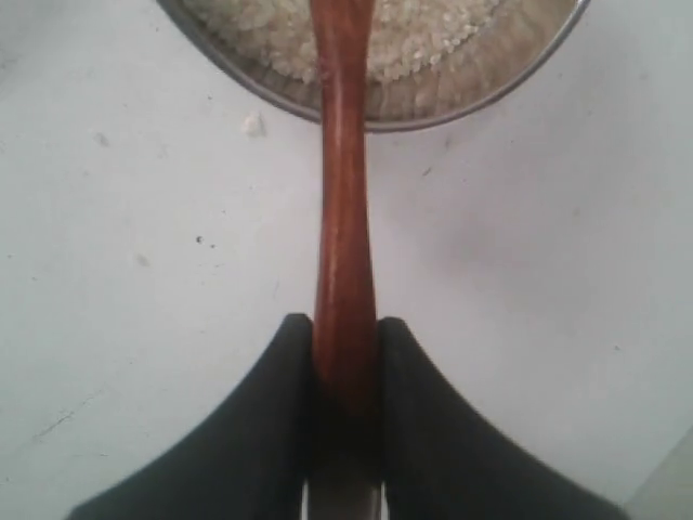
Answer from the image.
The scene depth at the spot at column 73, row 176 is 7.6 in.
The spot at column 370, row 168 appears at a camera distance of 9.3 in.
The segment joining the spot at column 73, row 176 and the spot at column 370, row 168 has a length of 4.6 in.
